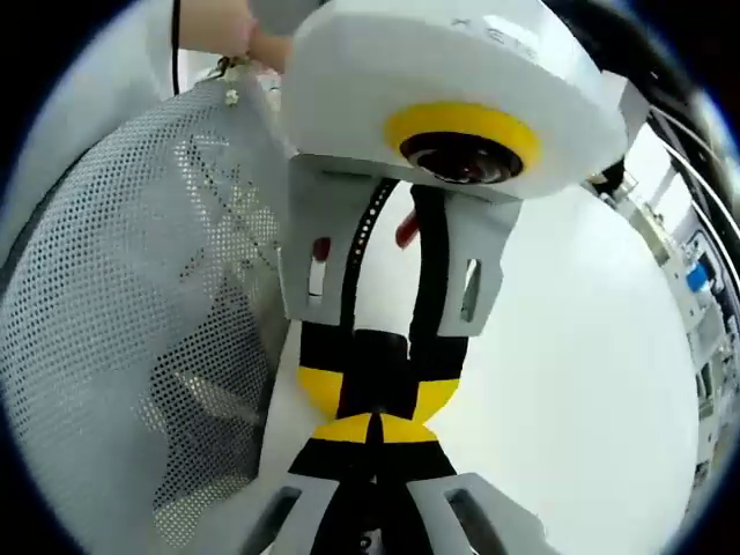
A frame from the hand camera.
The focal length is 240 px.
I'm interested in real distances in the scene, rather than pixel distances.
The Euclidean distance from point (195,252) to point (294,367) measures 0.102 metres.
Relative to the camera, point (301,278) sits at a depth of 0.099 metres.
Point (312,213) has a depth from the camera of 0.084 metres.
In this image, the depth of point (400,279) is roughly 0.203 metres.
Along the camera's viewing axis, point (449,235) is 0.087 metres out.
